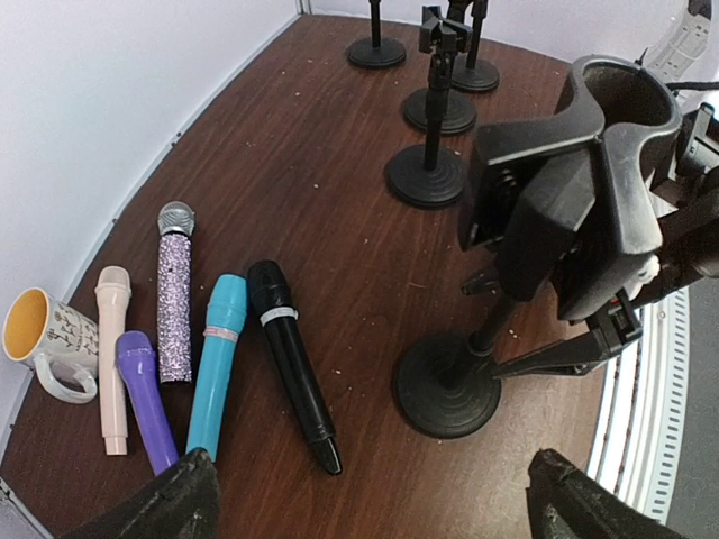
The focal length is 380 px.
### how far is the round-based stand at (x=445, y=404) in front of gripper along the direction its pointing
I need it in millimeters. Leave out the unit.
209

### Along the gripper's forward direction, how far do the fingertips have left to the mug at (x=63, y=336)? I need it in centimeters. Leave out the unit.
19.8

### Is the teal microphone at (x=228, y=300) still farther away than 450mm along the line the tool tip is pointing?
no

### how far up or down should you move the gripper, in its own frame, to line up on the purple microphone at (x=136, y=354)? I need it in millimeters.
down 133

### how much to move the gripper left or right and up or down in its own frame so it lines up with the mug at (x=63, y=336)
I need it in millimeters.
left 337, then down 99

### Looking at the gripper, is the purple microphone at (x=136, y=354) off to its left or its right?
left

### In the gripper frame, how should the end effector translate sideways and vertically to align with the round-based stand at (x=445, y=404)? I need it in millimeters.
right 71, then down 168

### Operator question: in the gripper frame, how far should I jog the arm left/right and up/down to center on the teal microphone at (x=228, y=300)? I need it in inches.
left 6.0, then down 3.5

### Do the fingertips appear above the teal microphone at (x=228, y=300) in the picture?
no

